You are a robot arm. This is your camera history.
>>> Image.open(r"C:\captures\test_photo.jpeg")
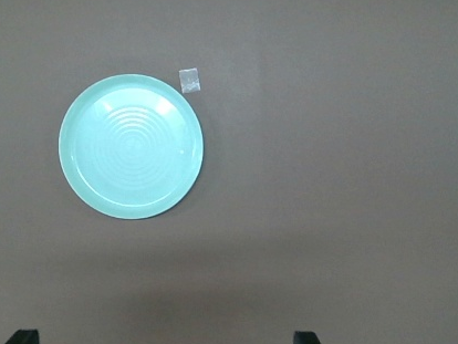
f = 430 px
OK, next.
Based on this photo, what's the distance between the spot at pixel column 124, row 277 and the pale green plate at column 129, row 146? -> ~0.174 m
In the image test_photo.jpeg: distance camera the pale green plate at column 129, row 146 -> ~0.547 m
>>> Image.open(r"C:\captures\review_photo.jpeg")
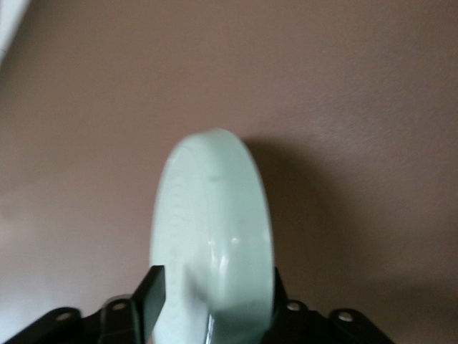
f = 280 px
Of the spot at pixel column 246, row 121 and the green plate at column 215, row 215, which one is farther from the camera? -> the spot at pixel column 246, row 121
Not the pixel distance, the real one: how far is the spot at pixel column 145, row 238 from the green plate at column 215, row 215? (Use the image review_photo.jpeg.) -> ~0.200 m
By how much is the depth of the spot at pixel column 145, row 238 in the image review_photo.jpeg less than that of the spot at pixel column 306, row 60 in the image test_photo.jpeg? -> 0.258 m
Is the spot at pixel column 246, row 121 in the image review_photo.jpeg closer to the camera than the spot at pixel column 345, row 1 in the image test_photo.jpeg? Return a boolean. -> true
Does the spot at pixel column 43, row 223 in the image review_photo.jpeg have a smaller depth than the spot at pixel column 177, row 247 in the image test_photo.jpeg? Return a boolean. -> true
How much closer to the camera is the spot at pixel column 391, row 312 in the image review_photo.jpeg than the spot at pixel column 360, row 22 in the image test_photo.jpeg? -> 0.397 m
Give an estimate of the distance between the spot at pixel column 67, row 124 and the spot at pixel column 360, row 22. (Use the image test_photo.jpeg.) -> ~0.395 m
